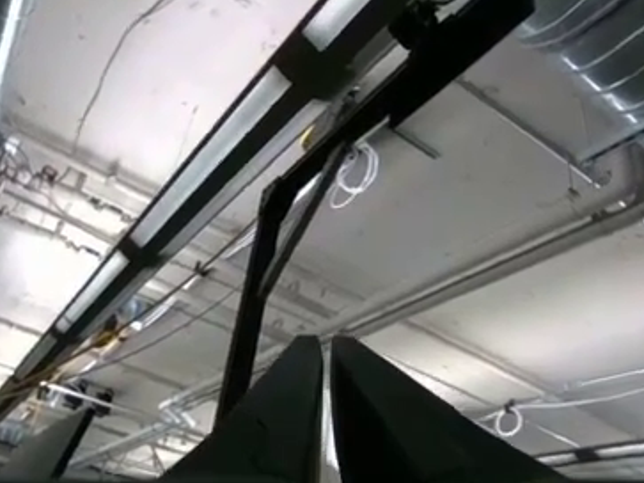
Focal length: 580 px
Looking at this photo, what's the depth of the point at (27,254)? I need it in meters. ~3.634 m
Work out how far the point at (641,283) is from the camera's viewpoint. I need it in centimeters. ~329.7 cm
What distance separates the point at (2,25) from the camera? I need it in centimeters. ~207.9 cm
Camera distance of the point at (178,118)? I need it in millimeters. ~2679 mm
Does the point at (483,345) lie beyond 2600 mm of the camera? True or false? true
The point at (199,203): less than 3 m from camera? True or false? true
